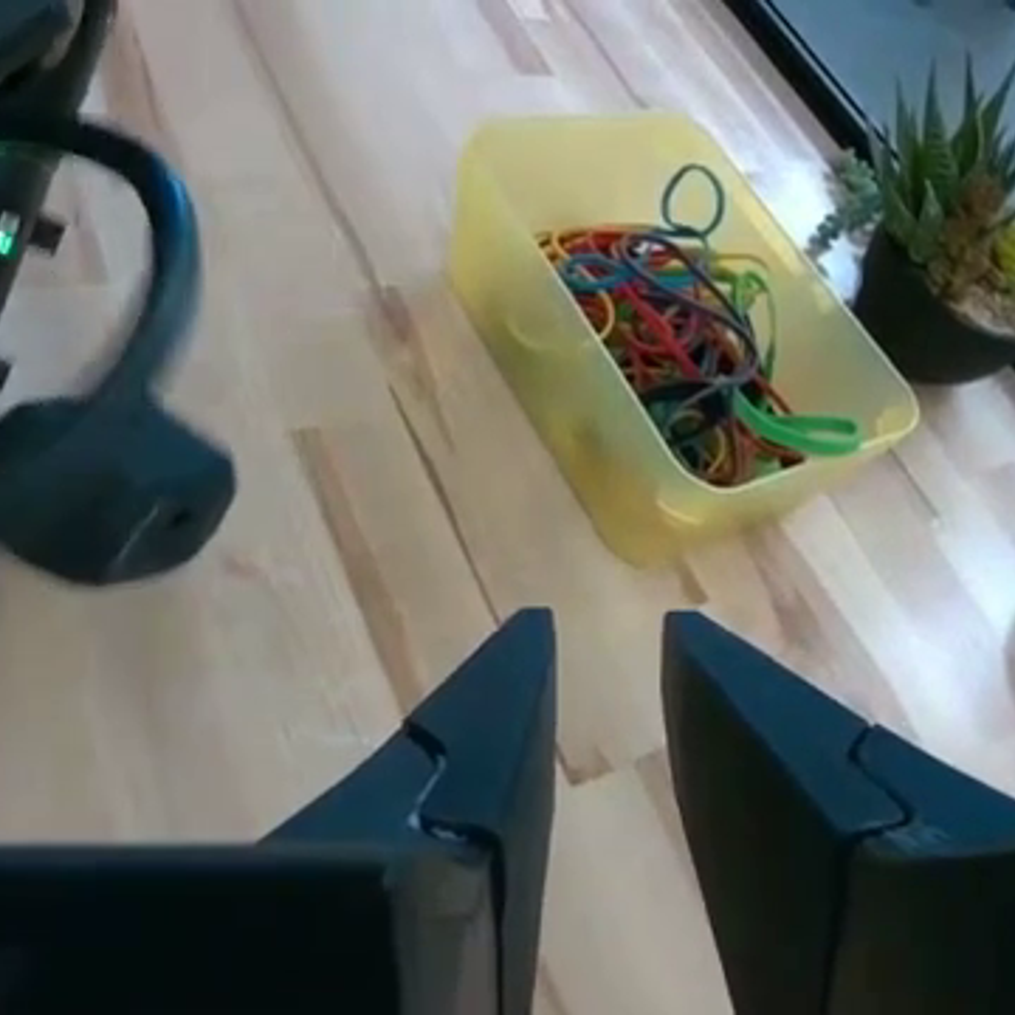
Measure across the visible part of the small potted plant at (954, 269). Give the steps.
Real span ≈ 13.0 cm
Edge pixels: (896, 115), (994, 371)
Span in the image = √((994 - 896)² + (371 - 115)²) = 274 px
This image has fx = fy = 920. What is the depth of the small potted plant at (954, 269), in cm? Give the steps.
Depth = focal length × real span / span in the image = 920 × 13.0 / 274 = 43.6 cm
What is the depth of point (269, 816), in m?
0.264
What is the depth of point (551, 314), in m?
0.337
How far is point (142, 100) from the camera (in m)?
0.402
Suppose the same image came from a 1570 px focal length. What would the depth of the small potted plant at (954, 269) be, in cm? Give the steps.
Depth = focal length × real span / span in the image = 1570 × 13.0 / 274 = 74.5 cm
